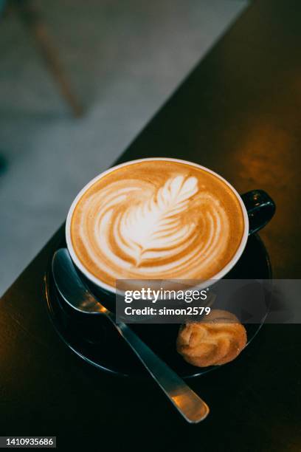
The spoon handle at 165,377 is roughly 1 cm across.
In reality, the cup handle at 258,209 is 2 cm wide.
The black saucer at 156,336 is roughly 14 cm across.
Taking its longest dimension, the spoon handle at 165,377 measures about 8 cm.
